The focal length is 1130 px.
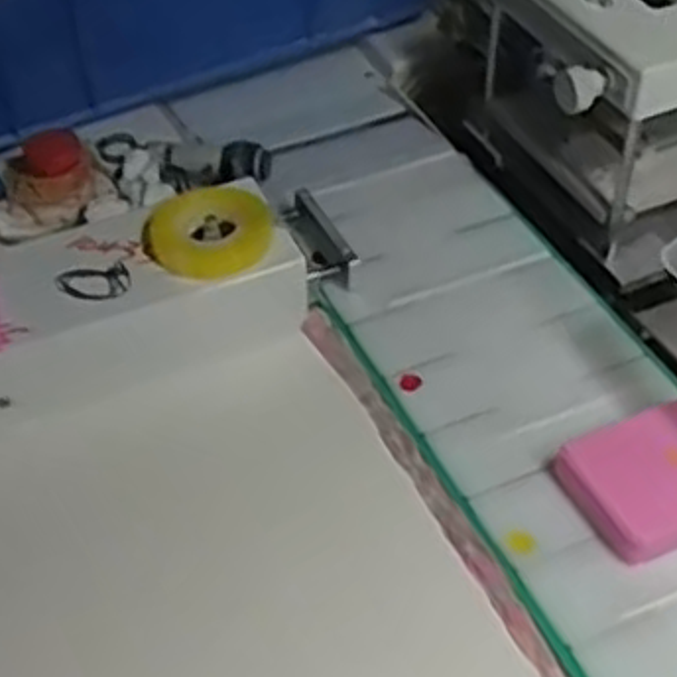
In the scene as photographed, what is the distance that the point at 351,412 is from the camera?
1.695 ft

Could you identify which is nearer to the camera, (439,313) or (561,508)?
(561,508)

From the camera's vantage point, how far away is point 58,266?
20.50 inches

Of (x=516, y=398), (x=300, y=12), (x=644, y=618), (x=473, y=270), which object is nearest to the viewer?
(x=644, y=618)

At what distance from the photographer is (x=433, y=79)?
29.24 inches

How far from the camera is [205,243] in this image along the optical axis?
534mm

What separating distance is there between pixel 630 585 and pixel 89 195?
0.32 m

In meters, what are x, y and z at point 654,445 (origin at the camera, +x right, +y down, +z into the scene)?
(0.129, 0.045, 0.478)

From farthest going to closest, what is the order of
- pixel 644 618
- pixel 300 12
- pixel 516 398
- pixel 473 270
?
pixel 300 12 → pixel 473 270 → pixel 516 398 → pixel 644 618

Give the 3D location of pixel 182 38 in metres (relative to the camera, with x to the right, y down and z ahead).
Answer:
(-0.094, -0.179, 0.682)

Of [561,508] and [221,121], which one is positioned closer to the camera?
[561,508]

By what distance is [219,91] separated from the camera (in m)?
0.71

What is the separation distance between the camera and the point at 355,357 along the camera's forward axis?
0.54m

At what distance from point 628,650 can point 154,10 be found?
0.44 m

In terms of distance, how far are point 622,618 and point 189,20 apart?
428 millimetres

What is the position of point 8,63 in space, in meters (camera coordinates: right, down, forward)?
(-0.192, -0.160, 0.654)

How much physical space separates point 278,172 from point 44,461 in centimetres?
22.6

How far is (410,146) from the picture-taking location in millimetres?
662

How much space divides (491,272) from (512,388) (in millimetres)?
76

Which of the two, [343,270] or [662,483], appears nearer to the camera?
[662,483]

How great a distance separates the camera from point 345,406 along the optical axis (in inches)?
20.41

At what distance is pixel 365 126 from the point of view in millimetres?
682

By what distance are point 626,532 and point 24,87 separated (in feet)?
1.44
